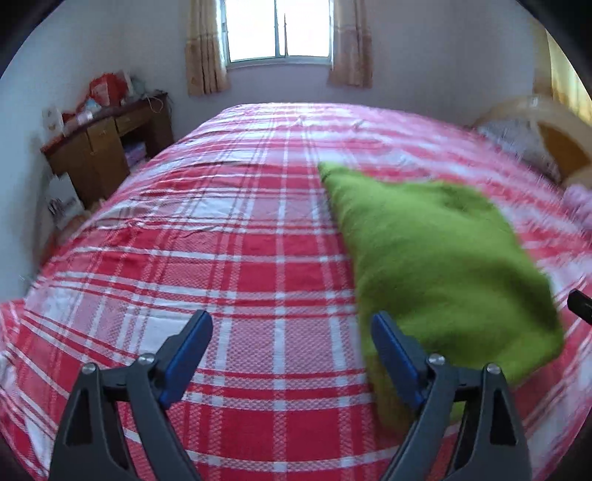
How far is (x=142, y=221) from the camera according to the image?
24.7cm

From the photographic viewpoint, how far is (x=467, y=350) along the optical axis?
0.09 meters

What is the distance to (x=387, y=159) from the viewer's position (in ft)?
1.27

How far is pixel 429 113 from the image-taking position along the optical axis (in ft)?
5.21

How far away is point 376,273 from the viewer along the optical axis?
0.15 metres

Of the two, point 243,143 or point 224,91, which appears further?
point 224,91

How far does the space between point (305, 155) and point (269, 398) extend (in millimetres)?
385

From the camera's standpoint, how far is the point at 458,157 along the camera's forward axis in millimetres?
456

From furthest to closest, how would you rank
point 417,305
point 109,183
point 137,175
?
point 109,183 → point 137,175 → point 417,305

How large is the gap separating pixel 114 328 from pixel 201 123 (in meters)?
2.24

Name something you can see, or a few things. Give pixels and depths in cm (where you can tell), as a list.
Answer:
- curtained window [278,33]
- green knit garment [437,259]: 13.3 cm
- pillow [518,144]
- headboard [555,129]
- red-and-white plaid bed [221,259]: 21.1 cm
- wooden desk [103,147]

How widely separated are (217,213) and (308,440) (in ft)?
0.81

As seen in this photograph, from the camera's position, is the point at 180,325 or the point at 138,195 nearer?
the point at 180,325

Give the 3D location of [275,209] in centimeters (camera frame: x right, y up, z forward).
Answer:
(-1.6, 5.1, 26.9)

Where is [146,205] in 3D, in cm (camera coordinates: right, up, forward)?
(-20.2, 6.7, 27.3)

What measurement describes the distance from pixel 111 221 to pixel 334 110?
3.033 ft

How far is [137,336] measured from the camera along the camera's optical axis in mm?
144

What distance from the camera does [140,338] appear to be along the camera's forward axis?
0.14 meters
